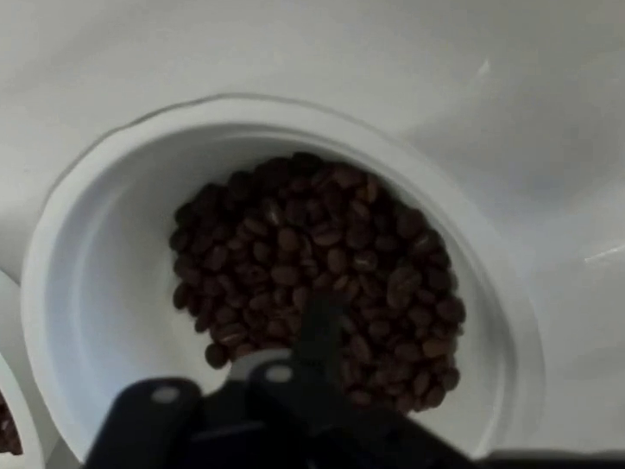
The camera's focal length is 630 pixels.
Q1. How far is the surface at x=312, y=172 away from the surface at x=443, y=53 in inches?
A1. 2.3

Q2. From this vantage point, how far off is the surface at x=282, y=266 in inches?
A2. 8.8

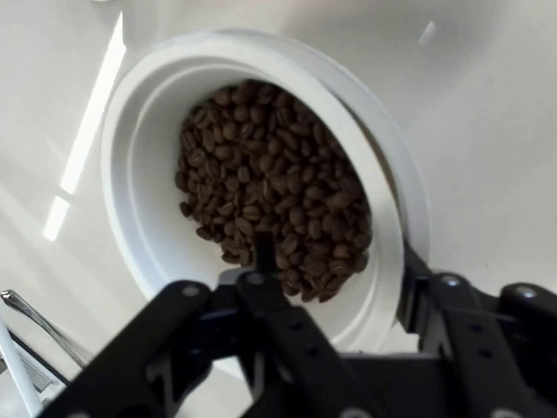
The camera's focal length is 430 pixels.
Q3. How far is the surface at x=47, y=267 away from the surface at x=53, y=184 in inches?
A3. 3.7

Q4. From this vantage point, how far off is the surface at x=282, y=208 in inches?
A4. 8.0

